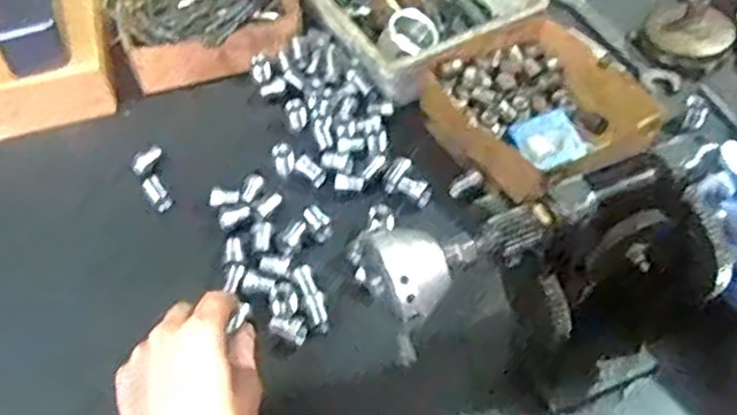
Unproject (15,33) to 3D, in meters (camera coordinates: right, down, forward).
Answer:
(-0.299, -0.147, 0.609)

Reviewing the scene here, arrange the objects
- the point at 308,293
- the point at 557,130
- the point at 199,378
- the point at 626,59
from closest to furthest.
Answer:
the point at 199,378, the point at 308,293, the point at 557,130, the point at 626,59

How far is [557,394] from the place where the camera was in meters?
0.51

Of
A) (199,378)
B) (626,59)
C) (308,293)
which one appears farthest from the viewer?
(626,59)

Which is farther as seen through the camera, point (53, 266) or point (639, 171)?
point (53, 266)

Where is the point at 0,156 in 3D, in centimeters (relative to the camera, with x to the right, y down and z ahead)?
(-33.5, -4.6, 65.7)

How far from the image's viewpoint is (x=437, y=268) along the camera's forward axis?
364 millimetres

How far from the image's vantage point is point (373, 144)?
2.107 feet

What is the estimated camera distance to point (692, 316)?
530 millimetres

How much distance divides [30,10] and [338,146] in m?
0.29

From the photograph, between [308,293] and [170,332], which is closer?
[170,332]

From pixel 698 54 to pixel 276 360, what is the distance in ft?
1.55

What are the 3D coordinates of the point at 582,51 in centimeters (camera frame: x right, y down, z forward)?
(18.9, -13.9, 67.7)

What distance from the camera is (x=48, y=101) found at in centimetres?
66.0

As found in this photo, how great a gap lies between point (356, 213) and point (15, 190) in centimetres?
29.8

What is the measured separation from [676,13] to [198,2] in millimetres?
464

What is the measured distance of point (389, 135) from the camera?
2.124 ft

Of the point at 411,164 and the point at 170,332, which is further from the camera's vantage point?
the point at 411,164

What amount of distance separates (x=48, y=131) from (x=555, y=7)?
0.52 m

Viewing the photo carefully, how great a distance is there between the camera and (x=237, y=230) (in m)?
0.58

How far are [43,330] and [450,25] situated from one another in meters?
0.46

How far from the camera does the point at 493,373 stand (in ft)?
1.69

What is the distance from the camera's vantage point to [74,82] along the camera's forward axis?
0.65m
